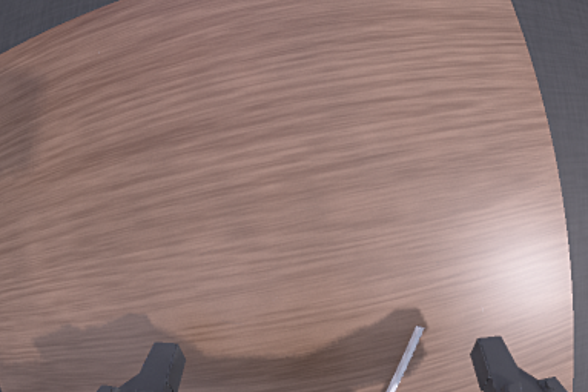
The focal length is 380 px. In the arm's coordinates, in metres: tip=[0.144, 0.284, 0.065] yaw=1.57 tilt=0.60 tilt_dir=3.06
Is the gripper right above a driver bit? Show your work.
Driver bit: pixel (396, 377)
Spot straight below the gripper: (324, 334)
Error right in the picture ≈ 0.030 m
Error up in the picture ≈ -0.020 m
Picture right, in the arm's axes = (cos(yaw), sin(yaw)) = (cos(1.57), sin(1.57)) = (0.001, 1.000)
Picture up, in the arm's axes = (-sin(yaw), cos(yaw)) = (-1.000, 0.001)
Move = error right × picture right + error up × picture up = 0.030 × (0.001, 1.000) + (-0.020) × (-1.000, 0.001) = (0.020, 0.030) m
New position = tip + move = (0.144, 0.284) + (0.020, 0.030) = (0.164, 0.314) m
Length of the move = √(0.020² + 0.030²) = 0.036 m
Lined up (within 0.02 m)? 0.036 ≥ 0.02, so no
